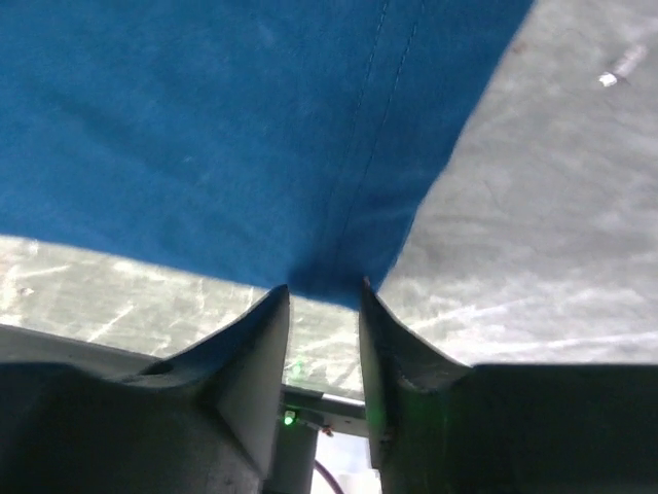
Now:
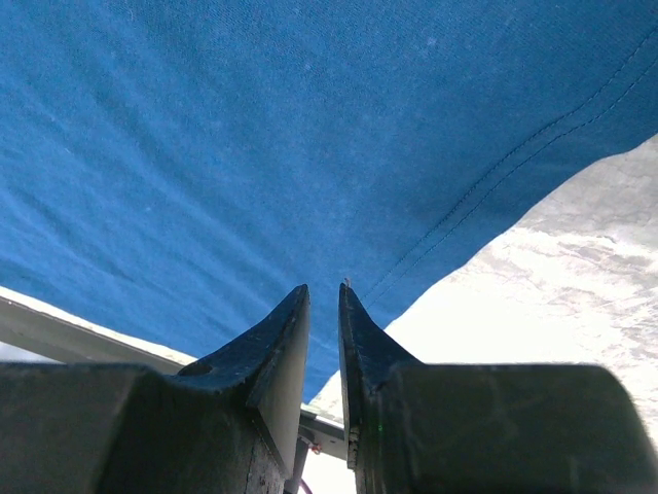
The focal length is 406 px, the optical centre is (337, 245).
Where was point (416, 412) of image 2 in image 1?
on the gripper
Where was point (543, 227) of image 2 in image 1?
out of view
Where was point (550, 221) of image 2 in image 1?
out of view
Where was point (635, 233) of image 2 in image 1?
out of view
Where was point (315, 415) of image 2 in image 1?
[321, 393]
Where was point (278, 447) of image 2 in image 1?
on the gripper
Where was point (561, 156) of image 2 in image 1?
out of view
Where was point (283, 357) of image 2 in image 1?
on the gripper
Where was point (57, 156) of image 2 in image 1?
out of view
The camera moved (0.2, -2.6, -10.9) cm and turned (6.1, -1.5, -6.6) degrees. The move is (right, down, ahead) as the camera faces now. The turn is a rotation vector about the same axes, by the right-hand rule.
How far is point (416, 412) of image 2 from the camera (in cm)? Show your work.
Same point in image 1: it moves with the camera, so can't triangulate
Depth ~ 3.1 cm
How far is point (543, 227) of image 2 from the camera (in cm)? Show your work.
Same point in image 1: out of view, so can't triangulate
Depth ~ 16.8 cm
